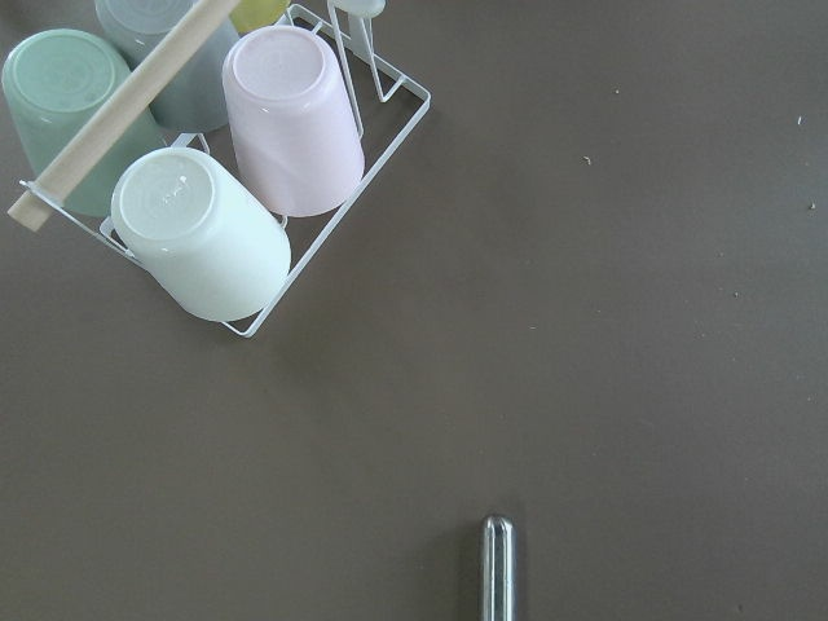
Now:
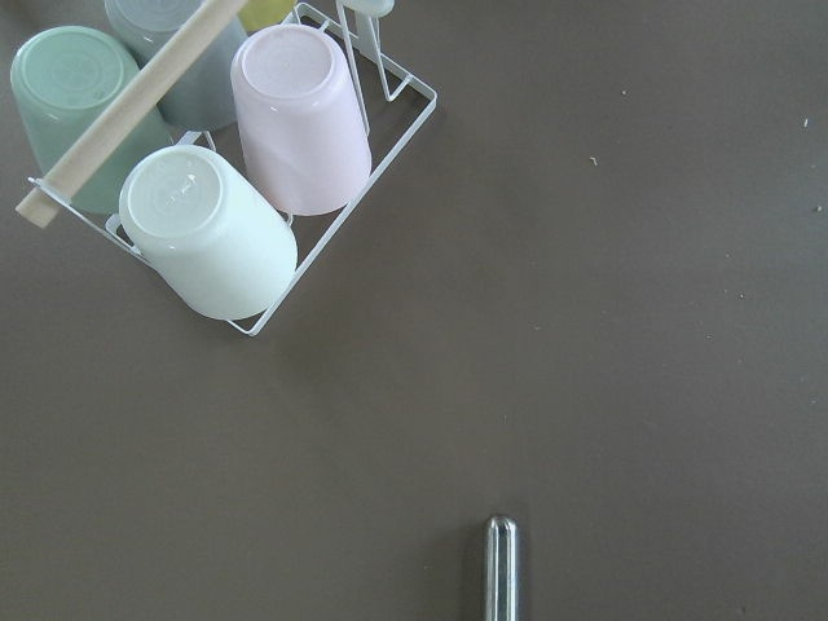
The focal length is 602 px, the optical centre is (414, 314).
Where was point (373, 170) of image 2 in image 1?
[366, 171]
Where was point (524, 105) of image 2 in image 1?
[518, 105]
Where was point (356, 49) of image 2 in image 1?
[349, 50]
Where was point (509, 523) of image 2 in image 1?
[505, 523]
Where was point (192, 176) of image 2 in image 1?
[183, 178]
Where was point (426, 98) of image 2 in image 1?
[419, 99]
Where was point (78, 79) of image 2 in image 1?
[69, 82]
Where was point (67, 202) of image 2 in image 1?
[60, 205]
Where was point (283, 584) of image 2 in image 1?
[280, 585]
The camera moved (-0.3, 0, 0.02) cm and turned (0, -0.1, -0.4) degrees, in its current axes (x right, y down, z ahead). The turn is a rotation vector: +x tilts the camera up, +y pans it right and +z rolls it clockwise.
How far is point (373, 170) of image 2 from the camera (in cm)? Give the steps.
In image 1: (366, 171)
Lens distortion: small
Corrected for the turn = (366, 171) rotated by (0, 0.1, 0.4) degrees = (368, 171)
Disparity in x = 368 - 373 = -5 px, too small to triangulate
Depth by eye ≈ 45.5 cm
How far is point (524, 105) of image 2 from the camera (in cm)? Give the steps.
In image 1: (518, 105)
Lens distortion: small
Corrected for the turn = (518, 105) rotated by (0, 0.1, 0.4) degrees = (521, 106)
Disparity in x = 521 - 524 = -3 px, too small to triangulate
Depth by eye ≈ 46.8 cm
